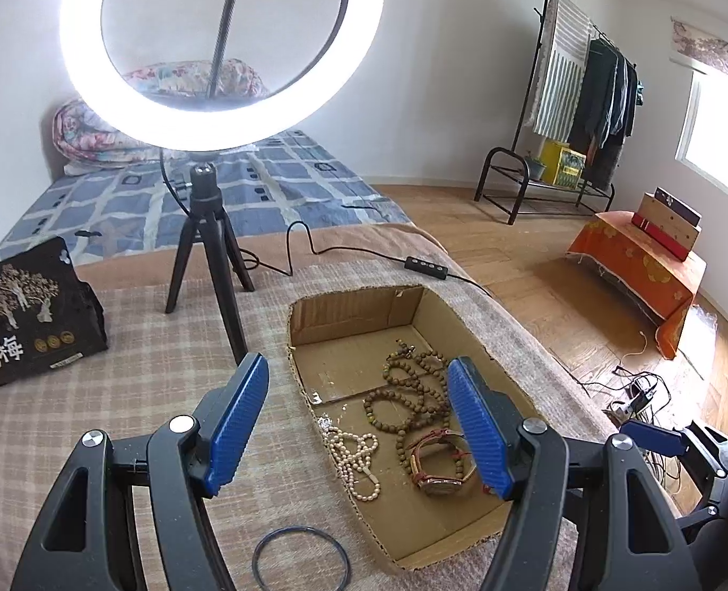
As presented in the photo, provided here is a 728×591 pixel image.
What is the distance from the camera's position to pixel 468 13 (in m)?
1.279

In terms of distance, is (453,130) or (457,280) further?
(453,130)

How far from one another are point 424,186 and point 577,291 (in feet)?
3.653

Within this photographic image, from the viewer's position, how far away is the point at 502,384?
0.934 feet

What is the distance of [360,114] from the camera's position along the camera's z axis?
59.54 inches

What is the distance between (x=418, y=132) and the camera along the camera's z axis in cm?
171.4

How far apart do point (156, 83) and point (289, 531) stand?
1065 millimetres

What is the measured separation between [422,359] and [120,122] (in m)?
0.365

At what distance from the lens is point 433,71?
148.1cm

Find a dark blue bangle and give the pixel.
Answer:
(301,564)

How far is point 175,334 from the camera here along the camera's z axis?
33.0 centimetres

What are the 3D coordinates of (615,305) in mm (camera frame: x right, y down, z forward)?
(1178, 64, 1208)

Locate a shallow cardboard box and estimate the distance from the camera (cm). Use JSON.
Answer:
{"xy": [434, 550], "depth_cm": 18.0}

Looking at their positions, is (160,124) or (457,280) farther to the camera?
(457,280)

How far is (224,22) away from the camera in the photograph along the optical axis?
160 millimetres

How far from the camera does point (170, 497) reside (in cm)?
4.9

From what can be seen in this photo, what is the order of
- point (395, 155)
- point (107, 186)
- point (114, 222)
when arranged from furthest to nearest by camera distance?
point (395, 155) > point (107, 186) > point (114, 222)

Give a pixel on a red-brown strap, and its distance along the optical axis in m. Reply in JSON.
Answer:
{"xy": [441, 466], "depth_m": 0.260}

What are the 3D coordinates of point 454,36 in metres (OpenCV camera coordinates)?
(0.525, -1.443, 1.363)

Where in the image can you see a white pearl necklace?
[354,455]

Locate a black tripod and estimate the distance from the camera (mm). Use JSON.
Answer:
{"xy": [208, 238], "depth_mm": 276}

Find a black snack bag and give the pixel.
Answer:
(15, 312)

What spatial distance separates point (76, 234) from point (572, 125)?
2560 millimetres
